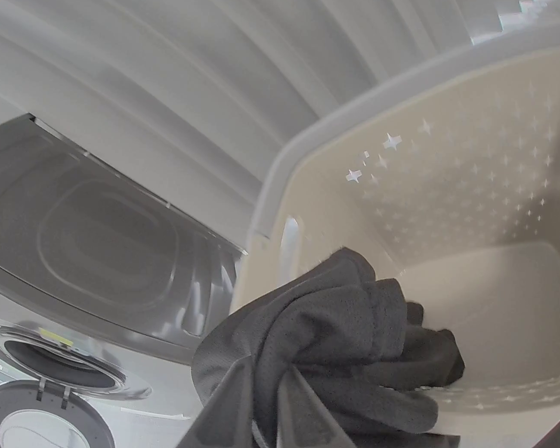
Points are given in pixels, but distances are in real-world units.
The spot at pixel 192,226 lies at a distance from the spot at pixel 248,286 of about 43.8 centimetres.
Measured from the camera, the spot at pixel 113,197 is 41.1 centimetres away.
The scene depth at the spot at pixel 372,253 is 34.8 centimetres.
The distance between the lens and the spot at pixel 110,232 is 35.0 centimetres.
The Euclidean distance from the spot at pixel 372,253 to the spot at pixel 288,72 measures 42.9 centimetres.
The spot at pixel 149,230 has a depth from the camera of 43.5 centimetres.
